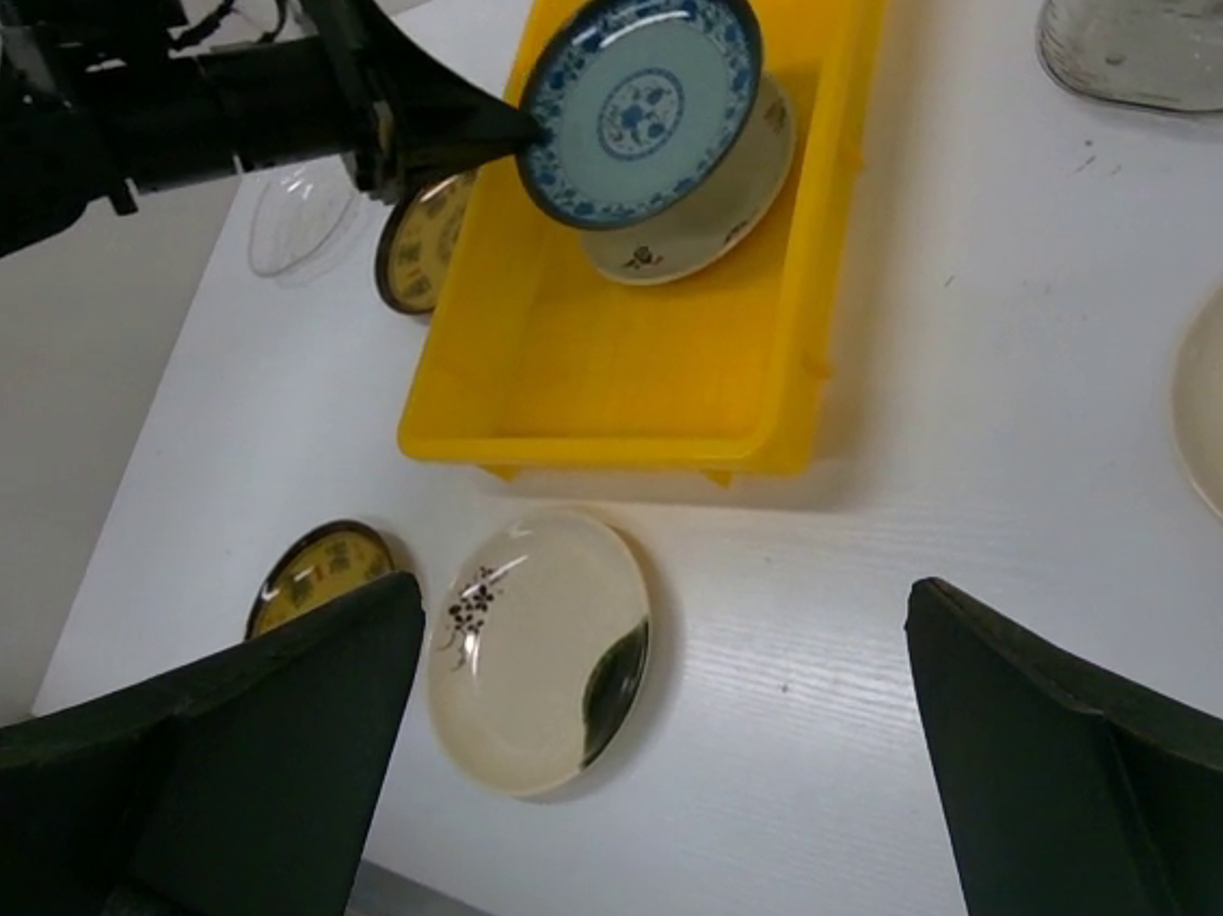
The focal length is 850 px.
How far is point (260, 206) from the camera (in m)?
0.81
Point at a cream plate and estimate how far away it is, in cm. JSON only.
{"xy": [541, 627], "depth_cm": 46.8}
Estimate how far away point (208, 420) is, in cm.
73.0
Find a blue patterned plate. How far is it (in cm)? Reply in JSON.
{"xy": [642, 87], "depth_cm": 46.6}
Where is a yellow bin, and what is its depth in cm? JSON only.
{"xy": [552, 364], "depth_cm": 53.2}
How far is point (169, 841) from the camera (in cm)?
7.9
